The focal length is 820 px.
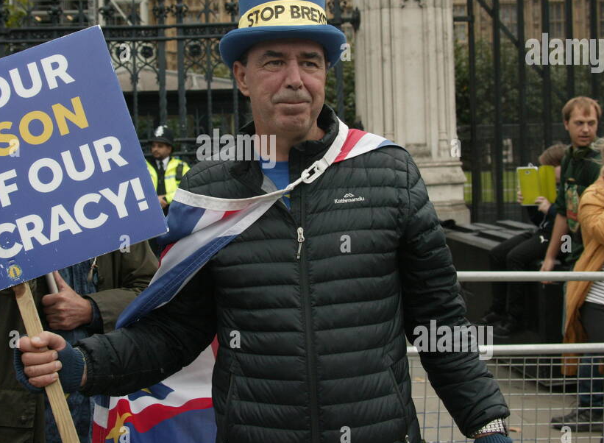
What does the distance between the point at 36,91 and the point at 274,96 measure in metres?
0.63

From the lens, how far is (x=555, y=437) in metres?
4.16

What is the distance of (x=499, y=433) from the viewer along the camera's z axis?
2.14 metres

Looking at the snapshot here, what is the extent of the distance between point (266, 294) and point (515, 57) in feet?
75.1

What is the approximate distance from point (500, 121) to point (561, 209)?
8.05 feet

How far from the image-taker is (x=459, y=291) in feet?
7.84

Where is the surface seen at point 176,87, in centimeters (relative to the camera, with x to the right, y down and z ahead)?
(-177, -190, 1153)

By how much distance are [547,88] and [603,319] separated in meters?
4.09

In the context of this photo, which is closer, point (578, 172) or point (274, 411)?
point (274, 411)

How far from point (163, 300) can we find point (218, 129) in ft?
21.7

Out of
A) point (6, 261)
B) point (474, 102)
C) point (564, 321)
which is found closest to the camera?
point (6, 261)

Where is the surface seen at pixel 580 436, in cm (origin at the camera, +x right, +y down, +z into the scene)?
(130, 100, 403)

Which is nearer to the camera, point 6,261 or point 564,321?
point 6,261

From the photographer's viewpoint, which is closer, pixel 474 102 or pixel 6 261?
pixel 6 261

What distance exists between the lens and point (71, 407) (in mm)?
2950

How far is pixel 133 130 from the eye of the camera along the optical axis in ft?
7.17

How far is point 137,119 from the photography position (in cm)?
867

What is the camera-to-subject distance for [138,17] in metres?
8.87

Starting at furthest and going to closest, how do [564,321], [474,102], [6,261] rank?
[474,102] > [564,321] > [6,261]

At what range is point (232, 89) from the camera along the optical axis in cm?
883

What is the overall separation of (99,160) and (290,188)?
20.2 inches

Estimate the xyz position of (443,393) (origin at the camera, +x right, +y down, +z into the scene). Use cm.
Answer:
(37, 46, 225)

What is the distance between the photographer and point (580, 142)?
583 centimetres
